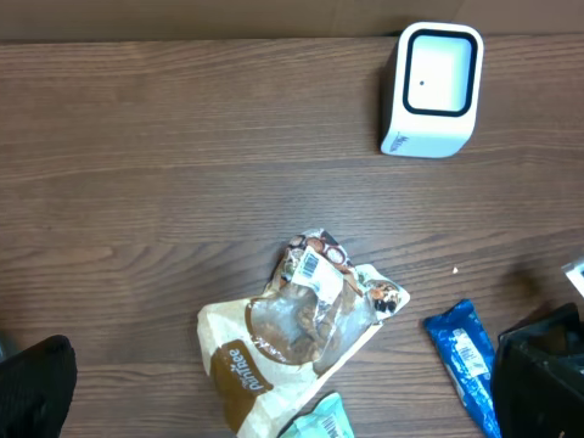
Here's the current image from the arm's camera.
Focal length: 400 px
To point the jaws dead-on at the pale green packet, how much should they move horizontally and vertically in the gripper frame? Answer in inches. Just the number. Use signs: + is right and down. 1.9, 10.7
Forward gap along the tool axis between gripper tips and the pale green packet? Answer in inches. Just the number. 7.5
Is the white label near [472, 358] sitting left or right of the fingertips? right
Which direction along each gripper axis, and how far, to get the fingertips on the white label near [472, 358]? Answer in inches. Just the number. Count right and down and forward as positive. 7.8, 9.0, 9.0
